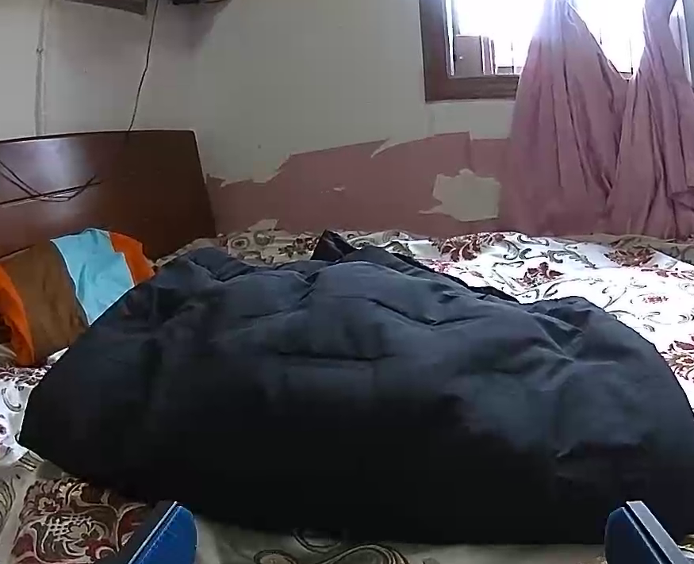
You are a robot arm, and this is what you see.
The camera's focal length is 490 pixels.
**I'd like the distance from the camera to pixel column 464, row 38. Give it in millimetres.**
Around 1434 millimeters

**What's the distance from my viewpoint to pixel column 371, row 348 in millimetres?**
Around 309 millimeters

**Please compare pixel column 62, row 223 and pixel column 106, row 82 and say which is nearer to the camera.**
Pixel column 62, row 223

**Please determine how far apart pixel column 512, row 279 and pixel column 47, row 324 are. Give it in millimetres.**
Around 1002 millimeters

